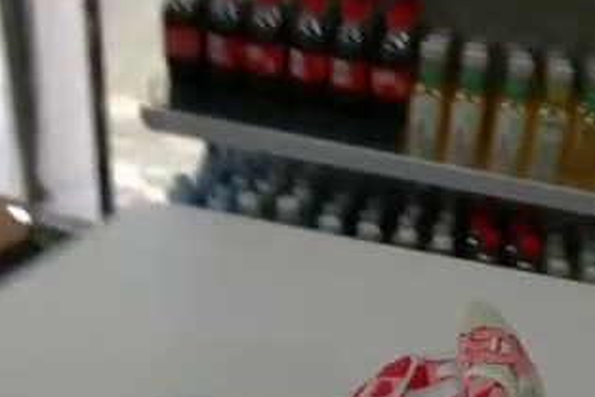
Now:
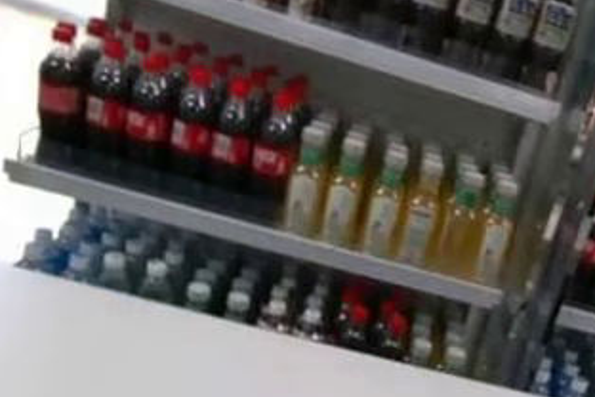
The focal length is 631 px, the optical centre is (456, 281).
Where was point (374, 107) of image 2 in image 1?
[489, 17]
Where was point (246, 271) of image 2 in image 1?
[372, 202]
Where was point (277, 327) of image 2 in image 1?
[409, 248]
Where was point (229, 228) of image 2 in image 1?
[354, 157]
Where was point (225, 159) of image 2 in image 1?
[345, 85]
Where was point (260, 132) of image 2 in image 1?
[377, 53]
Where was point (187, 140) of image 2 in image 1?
[306, 69]
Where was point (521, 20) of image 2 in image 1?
out of view
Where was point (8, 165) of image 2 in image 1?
[144, 112]
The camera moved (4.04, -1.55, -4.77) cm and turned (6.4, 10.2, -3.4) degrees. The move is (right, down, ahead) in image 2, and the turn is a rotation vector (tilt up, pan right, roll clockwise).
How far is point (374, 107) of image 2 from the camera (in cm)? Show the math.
In image 1: (489, 17)
Lens distortion: small
Without the rotation = (489, 17) rotated by (-6.4, -10.2, 3.4) degrees = (390, 95)
Shift in x = 390 - 374 = 16 px
Pixels from centre = 390 - 456 = -66 px
Depth = (focal length * move right - pixels from centre * move ahead) / shift = (631 * 4.04 - (-66) * (-4.77)) / 16 = (2549.24 - 314.82) / 16 = 2234.42 / 16 = 139.7 cm
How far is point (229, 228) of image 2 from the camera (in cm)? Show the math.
In image 1: (354, 157)
Lens distortion: small
Without the rotation = (354, 157) rotated by (-6.4, -10.2, 3.4) degrees = (243, 216)
Shift in x = 243 - 229 = 14 px
Pixels from centre = 243 - 456 = -213 px
Depth = (focal length * move right - pixels from centre * move ahead) / shift = (631 * 4.04 - (-213) * (-4.77)) / 14 = (2549.24 - 1016.01) / 14 = 1533.23 / 14 = 109.5 cm
